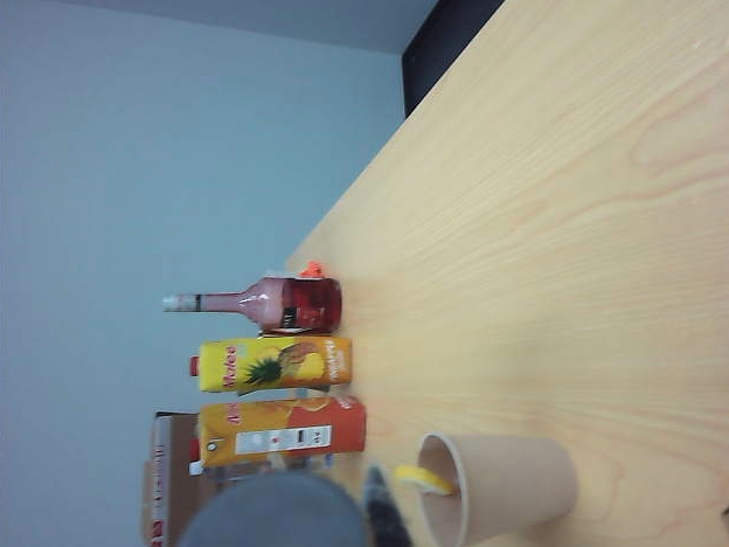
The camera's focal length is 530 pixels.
Let me know the depth of pixel [512, 421]. A rough figure will do. -> approx. 0.4 m
Tell me if pixel [188, 347] is farther away than pixel [325, 98]. True or false? -> false
Which is farther out, pixel [242, 96] or pixel [415, 42]? -> pixel [415, 42]
